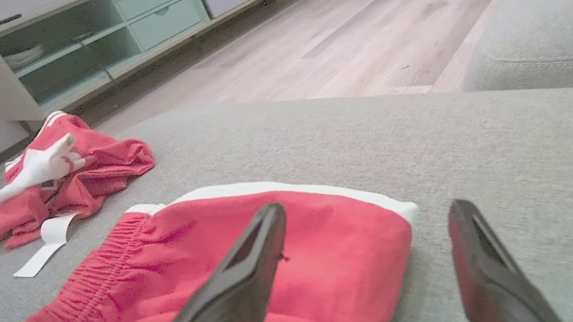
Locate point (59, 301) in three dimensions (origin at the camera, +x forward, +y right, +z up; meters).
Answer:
(0.193, -0.099, -0.062)

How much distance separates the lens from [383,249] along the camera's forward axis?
15.7 cm

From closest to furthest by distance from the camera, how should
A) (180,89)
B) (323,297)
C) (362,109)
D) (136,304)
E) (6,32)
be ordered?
(323,297) → (136,304) → (362,109) → (6,32) → (180,89)

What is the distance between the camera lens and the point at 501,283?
71 mm

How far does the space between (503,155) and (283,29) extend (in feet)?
7.36

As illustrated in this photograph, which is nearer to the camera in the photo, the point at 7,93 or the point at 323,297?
the point at 323,297

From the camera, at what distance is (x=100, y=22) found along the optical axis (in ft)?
6.87

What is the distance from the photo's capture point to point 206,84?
6.485 feet

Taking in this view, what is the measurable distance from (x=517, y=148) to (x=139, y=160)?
1.098 ft

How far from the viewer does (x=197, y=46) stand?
269.9 centimetres

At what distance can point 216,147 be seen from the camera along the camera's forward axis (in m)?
0.40

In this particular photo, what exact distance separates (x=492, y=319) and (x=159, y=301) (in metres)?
0.16

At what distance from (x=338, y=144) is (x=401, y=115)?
62 mm

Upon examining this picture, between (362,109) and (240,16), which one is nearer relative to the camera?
(362,109)

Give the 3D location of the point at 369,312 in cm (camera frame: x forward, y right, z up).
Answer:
(14.2, 3.0, -5.5)

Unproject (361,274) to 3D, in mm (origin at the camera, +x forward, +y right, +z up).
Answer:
(149, 28, -43)

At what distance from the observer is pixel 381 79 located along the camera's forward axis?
4.422ft

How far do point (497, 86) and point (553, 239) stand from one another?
13.23 inches

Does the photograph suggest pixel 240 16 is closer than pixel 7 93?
No

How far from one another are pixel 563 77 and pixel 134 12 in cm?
204.3

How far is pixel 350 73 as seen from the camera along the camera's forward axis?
147.8cm

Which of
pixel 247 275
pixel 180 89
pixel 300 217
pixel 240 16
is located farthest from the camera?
pixel 240 16

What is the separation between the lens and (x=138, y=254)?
20.7cm
